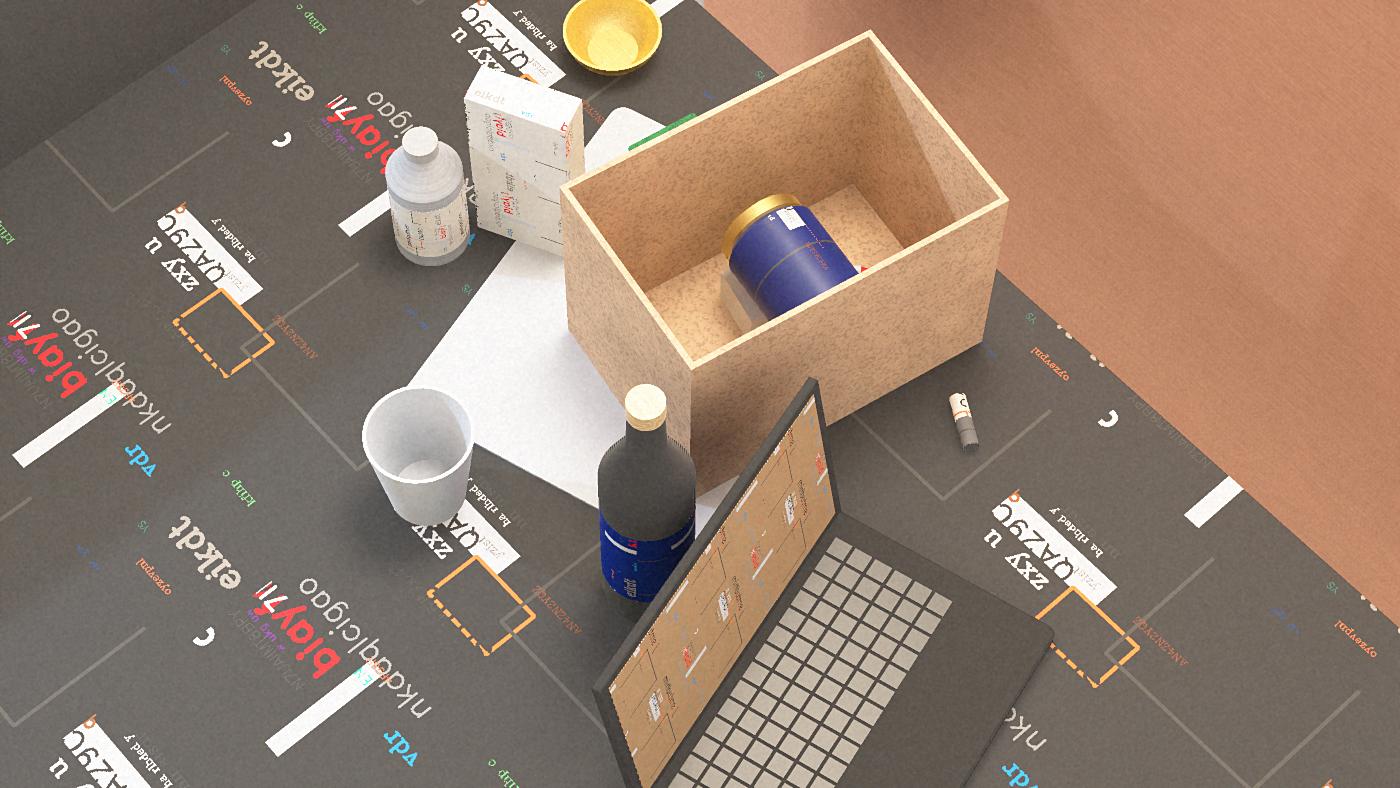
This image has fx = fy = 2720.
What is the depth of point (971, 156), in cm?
220.0
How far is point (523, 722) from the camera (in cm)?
219.1
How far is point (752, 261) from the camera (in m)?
2.277
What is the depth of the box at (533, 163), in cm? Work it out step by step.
True size ~ 9.8 cm
Endpoints: (469, 147), (580, 175)
Size in the image = sqrt((580 - 469)**2 + (175 - 147)**2) = 114 px
Distance from the camera = focal length * true size / size in the image = 2720 * 9.8 / 114 = 233.8 cm
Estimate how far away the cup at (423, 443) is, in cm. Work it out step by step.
True size ~ 11.4 cm
Endpoints: (396, 390), (457, 511)
Size in the image = sqrt((457 - 396)**2 + (511 - 390)**2) = 136 px
Distance from the camera = focal length * true size / size in the image = 2720 * 11.4 / 136 = 228.0 cm
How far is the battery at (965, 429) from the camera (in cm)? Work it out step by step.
True size ~ 5.3 cm
Endpoints: (956, 393), (971, 450)
Size in the image = sqrt((971 - 956)**2 + (450 - 393)**2) = 59 px
Distance from the camera = focal length * true size / size in the image = 2720 * 5.3 / 59 = 244.3 cm
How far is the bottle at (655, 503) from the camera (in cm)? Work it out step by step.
True size ~ 7.4 cm
Endpoints: (598, 503), (695, 503)
Size in the image = 695 - 598 = 97 px
Distance from the camera = focal length * true size / size in the image = 2720 * 7.4 / 97 = 207.5 cm
